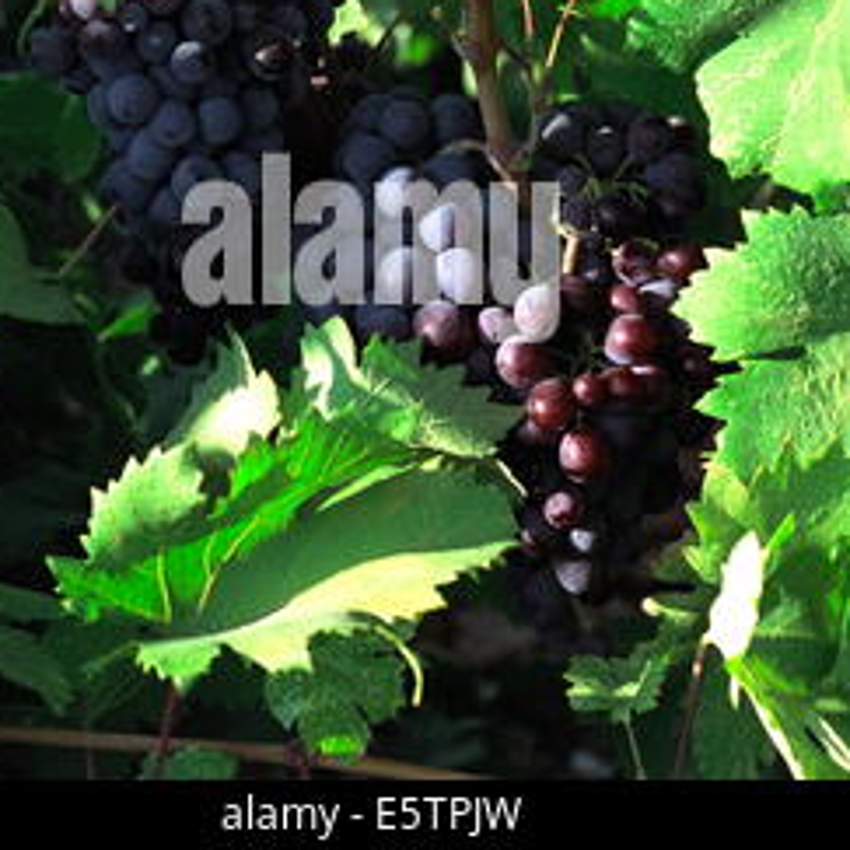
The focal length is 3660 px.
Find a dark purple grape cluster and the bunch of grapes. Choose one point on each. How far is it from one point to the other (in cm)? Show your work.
Dark purple grape cluster: pixel (603, 358), depth: about 108.1 cm
Bunch of grapes: pixel (201, 75), depth: about 111.6 cm
Offset in the image plane: about 14.8 cm
Depth offset = 111.6 - 108.1 = 3.5 cm
Distance = sqrt(offset in the image plane^2 + depth offset^2) = sqrt(14.8^2 + 3.5^2) = 15.2 cm
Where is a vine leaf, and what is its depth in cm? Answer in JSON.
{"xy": [285, 519], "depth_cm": 103.2}
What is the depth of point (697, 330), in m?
1.045
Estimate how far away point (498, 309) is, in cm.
108.0
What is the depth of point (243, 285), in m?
1.131
